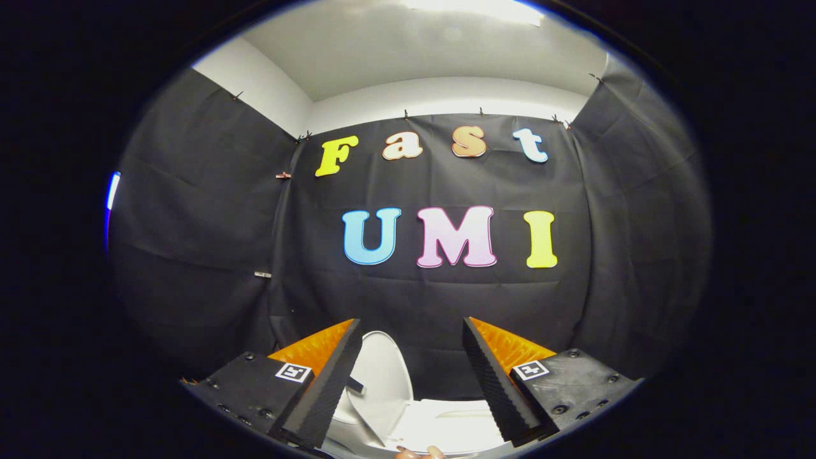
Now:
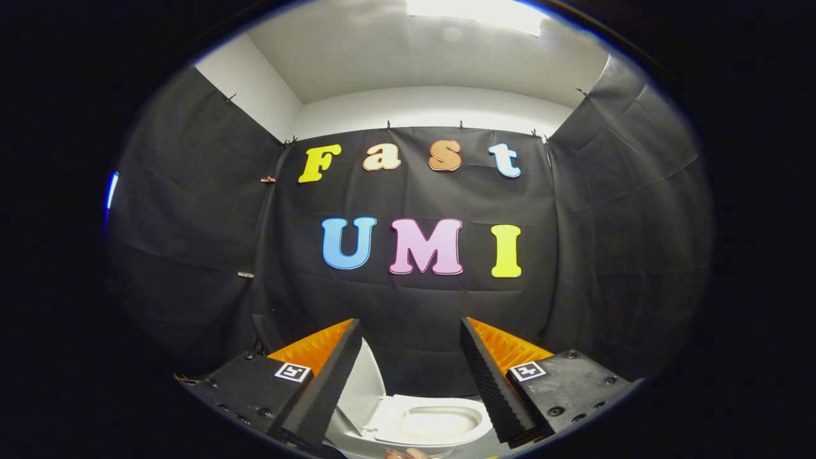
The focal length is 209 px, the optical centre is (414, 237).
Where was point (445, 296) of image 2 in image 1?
[477, 290]
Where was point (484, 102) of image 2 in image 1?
[499, 90]
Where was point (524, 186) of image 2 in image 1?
[553, 171]
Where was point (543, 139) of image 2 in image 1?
[565, 124]
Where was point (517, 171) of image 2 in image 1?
[544, 155]
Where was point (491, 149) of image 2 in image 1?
[515, 134]
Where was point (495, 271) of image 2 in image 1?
[530, 261]
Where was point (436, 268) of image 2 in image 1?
[467, 259]
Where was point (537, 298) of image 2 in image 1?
[573, 290]
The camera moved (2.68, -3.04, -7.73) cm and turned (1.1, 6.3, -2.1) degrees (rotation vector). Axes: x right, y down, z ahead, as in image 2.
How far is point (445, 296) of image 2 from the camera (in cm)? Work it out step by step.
Match in image 1: (477, 290)
Lens distortion: too large to triangulate
Depth ~ 91.6 cm
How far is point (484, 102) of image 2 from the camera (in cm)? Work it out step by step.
Match in image 1: (499, 90)
Lens distortion: too large to triangulate
Depth ~ 180.7 cm
